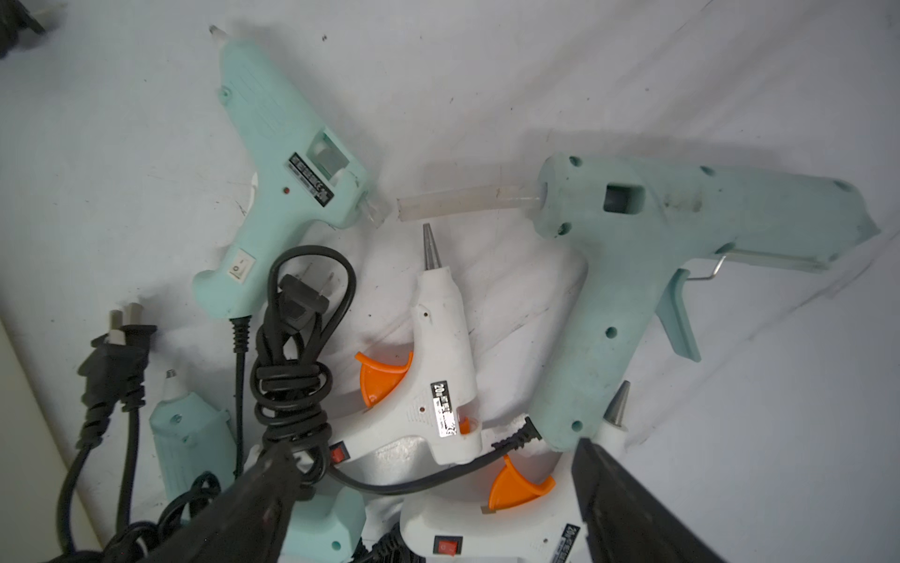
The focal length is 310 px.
Tool tip up/down in camera frame to the mint glue gun at column 645, row 214:
up
claw alignment to the white glue gun at column 529, row 524:
5 centimetres to the right, 10 centimetres down
the mint glue gun at column 645, row 214 left/right from fingers:
9 centimetres to the right
lateral correction for the orange trigger at column 379, row 376:
4 centimetres to the left
